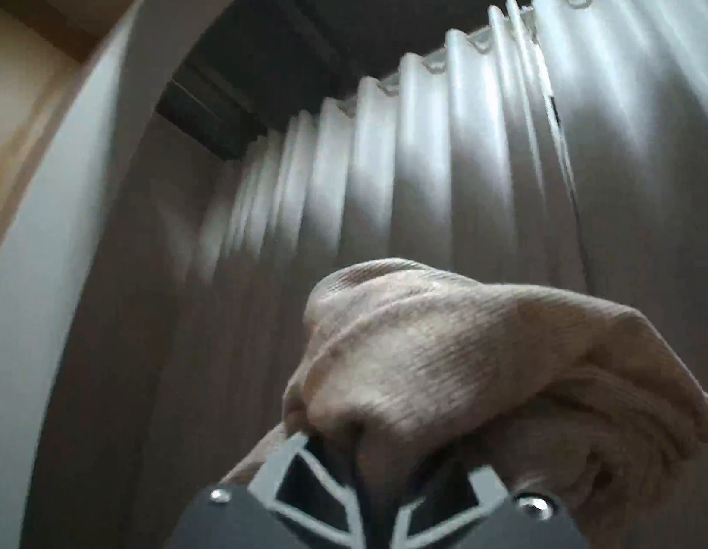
[request] How far does point (407, 247) lie from the point of view of this shot? No need to be exact. Write numbers in words.
[reply] one hundred thirty-five centimetres
[request] How far does point (191, 147) lie from the point of view of this shot? No need to be exact. Write numbers in words.
[reply] two hundred fifty-three centimetres
[request] How far does point (703, 204) lie from the point of view of this shot? No need to be exact. Write numbers in words.
[reply] eighty-eight centimetres
[request] How far does point (128, 271) lie from the point of view of this shot? No need to be exact. Write numbers in words.
[reply] two hundred five centimetres
[request] How far does point (168, 61) lie from the point of view of this shot? No need to be exact. Write numbers in words.
[reply] one hundred thirty-five centimetres
[request] How far does point (531, 233) lie from the point of view of this shot? No need to be exact. Write numbers in words.
[reply] one hundred nine centimetres
[request] Estimate the camera's range to point (253, 347). No need to be exact. Write numbers in words.
[reply] one hundred sixty-four centimetres
[request] Please estimate how far point (703, 204) lies from point (128, 271). No need to be exact. Write numbers in words.
[reply] two hundred twenty-seven centimetres
